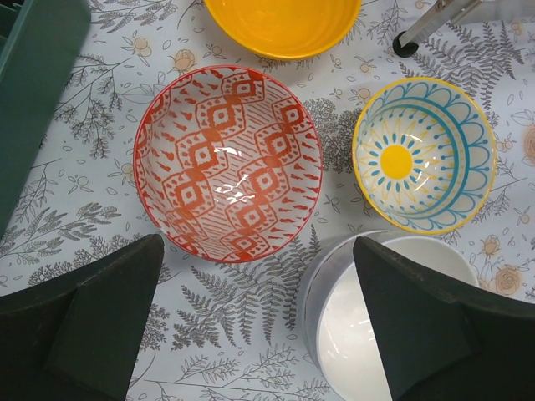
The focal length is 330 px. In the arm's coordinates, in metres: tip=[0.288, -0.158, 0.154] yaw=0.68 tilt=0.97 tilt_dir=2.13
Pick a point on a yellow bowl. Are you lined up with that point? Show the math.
Yellow bowl: pixel (282, 29)
Where the gripper would land if lowered straight down: (241, 238)
Offset right in the picture ≈ 0.038 m
Offset up in the picture ≈ 0.178 m
Picture right, in the arm's axes = (cos(yaw), sin(yaw)) = (cos(0.68), sin(0.68)) = (0.778, 0.629)
Picture up, in the arm's axes = (-sin(yaw), cos(yaw)) = (-0.629, 0.778)
Move = offset right × picture right + offset up × picture up = 0.038 × (0.778, 0.629) + 0.178 × (-0.629, 0.778) = (-0.082, 0.162) m
Goal = tip + move = (0.288, -0.158) + (-0.082, 0.162) = (0.206, 0.004) m
Length of the move = √((-0.082)² + 0.162²) = 0.182 m
Lined up (within 0.02 m)? 0.182 ≥ 0.02, so no
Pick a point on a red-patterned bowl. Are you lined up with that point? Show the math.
Red-patterned bowl: pixel (227, 152)
Where the gripper would land if lowered straight down: (241, 238)
Offset right in the picture ≈ -0.009 m
Offset up in the picture ≈ 0.062 m
Picture right, in the arm's axes = (cos(yaw), sin(yaw)) = (cos(0.68), sin(0.68)) = (0.778, 0.629)
Picture up, in the arm's axes = (-sin(yaw), cos(yaw)) = (-0.629, 0.778)
Move = offset right × picture right + offset up × picture up = -0.009 × (0.778, 0.629) + 0.062 × (-0.629, 0.778) = (-0.046, 0.043) m
Goal = tip + move = (0.288, -0.158) + (-0.046, 0.043) = (0.242, -0.115) m
Length of the move = √((-0.046)² + 0.043²) = 0.063 m
Lined up (within 0.02 m)? 0.063 ≥ 0.02, so no
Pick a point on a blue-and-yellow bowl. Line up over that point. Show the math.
Blue-and-yellow bowl: pixel (424, 146)
Where the gripper would land if lowered straight down: (241, 238)
Offset right in the picture ≈ 0.171 m
Offset up in the picture ≈ 0.082 m
Picture right, in the arm's axes = (cos(yaw), sin(yaw)) = (cos(0.68), sin(0.68)) = (0.778, 0.629)
Picture up, in the arm's axes = (-sin(yaw), cos(yaw)) = (-0.629, 0.778)
Move = offset right × picture right + offset up × picture up = 0.171 × (0.778, 0.629) + 0.082 × (-0.629, 0.778) = (0.081, 0.171) m
Goal = tip + move = (0.288, -0.158) + (0.081, 0.171) = (0.369, 0.013) m
Length of the move = √(0.081² + 0.171²) = 0.189 m
Lined up before the move (within 0.02 m)? 0.189 ≥ 0.02, so no
